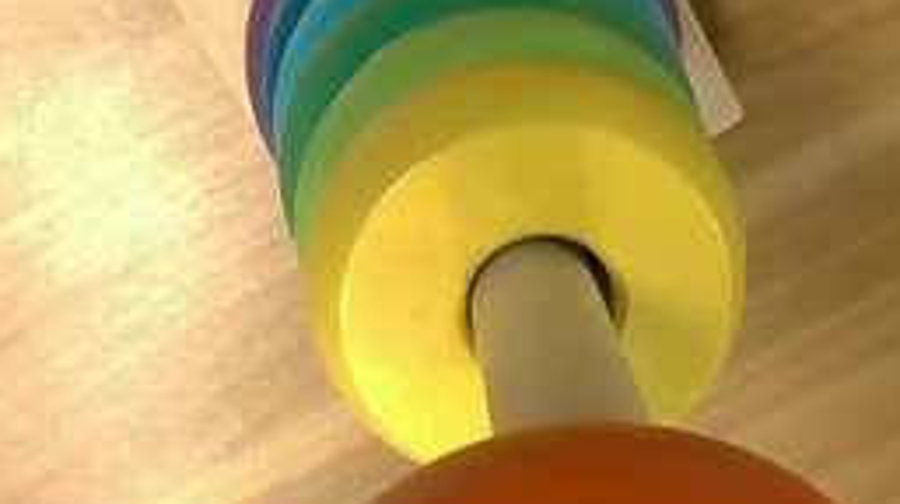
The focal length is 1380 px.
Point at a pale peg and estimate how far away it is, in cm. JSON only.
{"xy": [555, 334], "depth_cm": 12.7}
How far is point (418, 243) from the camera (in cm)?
14.2
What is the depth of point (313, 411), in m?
0.301
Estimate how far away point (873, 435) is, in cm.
32.8
